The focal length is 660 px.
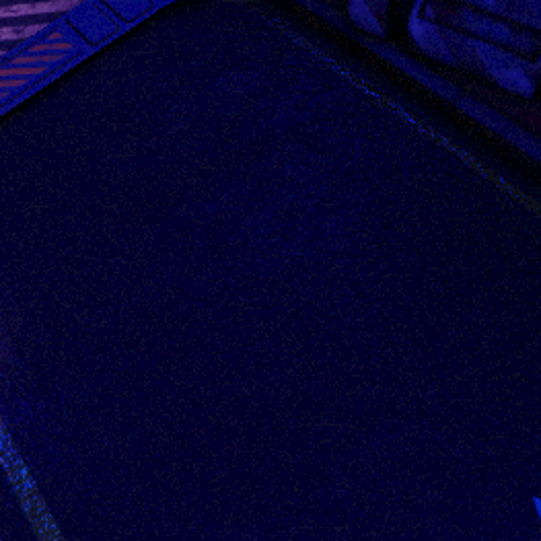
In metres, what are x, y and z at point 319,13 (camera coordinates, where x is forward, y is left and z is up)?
(6.75, -0.41, 2.49)

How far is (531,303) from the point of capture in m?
5.15

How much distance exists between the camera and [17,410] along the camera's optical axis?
5.09 m

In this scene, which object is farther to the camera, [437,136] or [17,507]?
[437,136]

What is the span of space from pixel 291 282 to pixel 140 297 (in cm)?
127

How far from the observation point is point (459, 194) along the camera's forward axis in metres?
5.71

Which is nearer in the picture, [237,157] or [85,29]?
[237,157]

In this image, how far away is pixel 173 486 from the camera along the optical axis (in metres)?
4.67

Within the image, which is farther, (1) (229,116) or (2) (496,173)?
(1) (229,116)

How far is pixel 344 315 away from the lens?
17.2 ft

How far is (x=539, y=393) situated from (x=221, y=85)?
4.01 m

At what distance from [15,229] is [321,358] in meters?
3.20

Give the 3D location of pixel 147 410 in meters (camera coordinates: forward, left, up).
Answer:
(4.99, 0.98, -1.10)

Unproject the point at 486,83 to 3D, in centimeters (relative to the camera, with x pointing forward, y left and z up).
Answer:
(602, -172, 154)

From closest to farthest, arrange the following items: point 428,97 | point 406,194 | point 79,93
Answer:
1. point 406,194
2. point 428,97
3. point 79,93

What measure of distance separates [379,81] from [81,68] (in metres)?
3.18

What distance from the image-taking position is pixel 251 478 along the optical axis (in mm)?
4659

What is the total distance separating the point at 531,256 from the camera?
17.6ft

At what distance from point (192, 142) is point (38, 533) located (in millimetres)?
3765

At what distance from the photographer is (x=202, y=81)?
267 inches

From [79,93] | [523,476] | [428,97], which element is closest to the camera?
[523,476]

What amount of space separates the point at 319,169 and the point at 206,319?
1712mm

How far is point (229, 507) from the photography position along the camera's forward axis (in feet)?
15.0
